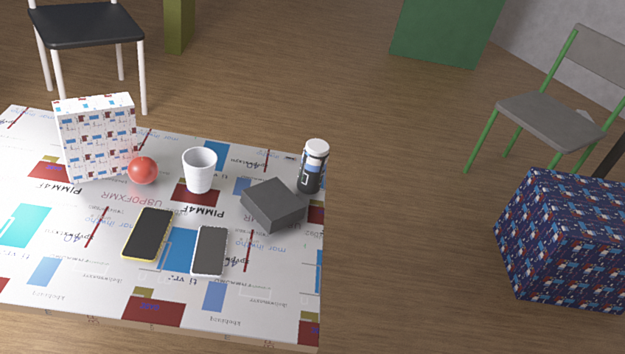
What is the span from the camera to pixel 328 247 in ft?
6.716

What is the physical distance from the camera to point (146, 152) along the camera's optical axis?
4.209ft

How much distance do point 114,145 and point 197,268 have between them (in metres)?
0.379

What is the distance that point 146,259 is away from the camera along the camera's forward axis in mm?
1010

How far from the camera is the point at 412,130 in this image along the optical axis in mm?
2898

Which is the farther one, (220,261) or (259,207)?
(259,207)

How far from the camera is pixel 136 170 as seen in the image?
1.143 metres

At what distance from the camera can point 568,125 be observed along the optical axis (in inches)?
91.45

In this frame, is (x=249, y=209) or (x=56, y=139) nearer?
(x=249, y=209)

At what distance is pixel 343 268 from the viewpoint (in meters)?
1.972

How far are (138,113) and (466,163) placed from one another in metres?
1.877

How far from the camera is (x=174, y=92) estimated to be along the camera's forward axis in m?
2.738

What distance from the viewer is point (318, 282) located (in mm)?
1057

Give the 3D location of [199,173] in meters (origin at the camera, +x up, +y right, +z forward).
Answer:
(0.008, -0.278, 1.143)

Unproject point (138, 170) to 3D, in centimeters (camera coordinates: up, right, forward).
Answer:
(1.5, -42.9, 114.3)

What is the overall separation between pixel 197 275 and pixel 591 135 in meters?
2.111

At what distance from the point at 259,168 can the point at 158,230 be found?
350 mm

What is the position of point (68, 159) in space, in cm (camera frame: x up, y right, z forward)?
(4.1, -57.5, 109.6)

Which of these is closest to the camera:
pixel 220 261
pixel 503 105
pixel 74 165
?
pixel 220 261

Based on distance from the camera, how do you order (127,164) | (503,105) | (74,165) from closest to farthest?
(74,165), (127,164), (503,105)

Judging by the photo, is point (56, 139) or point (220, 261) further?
point (56, 139)

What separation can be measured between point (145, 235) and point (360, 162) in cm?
164.1

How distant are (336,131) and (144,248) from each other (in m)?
1.832
